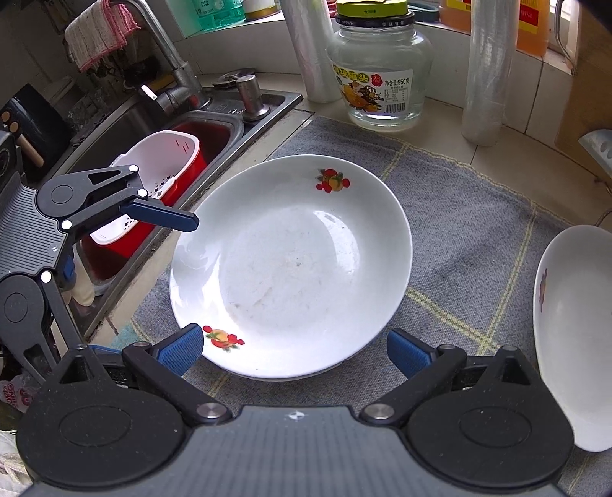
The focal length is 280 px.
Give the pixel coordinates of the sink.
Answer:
[214, 111]

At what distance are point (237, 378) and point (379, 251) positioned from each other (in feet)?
0.453

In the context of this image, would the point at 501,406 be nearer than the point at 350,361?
Yes

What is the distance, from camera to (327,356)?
0.152 meters

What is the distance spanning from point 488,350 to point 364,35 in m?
0.292

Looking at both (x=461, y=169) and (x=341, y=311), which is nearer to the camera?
(x=341, y=311)

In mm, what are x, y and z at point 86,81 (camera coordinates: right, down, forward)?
(-745, -642, 650)

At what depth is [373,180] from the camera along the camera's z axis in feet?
0.678

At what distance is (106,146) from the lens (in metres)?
0.634

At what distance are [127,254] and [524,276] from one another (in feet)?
1.382

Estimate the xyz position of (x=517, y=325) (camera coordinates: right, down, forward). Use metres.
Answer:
(0.166, 0.048, 0.162)

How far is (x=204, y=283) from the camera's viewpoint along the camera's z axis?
0.222m

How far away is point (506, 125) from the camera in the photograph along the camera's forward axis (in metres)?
0.257

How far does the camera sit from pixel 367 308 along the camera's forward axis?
0.169m

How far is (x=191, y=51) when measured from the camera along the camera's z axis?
48.8 cm

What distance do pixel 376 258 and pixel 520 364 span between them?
0.132m

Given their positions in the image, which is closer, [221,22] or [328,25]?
[328,25]

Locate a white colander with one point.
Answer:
(165,161)

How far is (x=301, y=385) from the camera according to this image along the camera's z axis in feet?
0.600
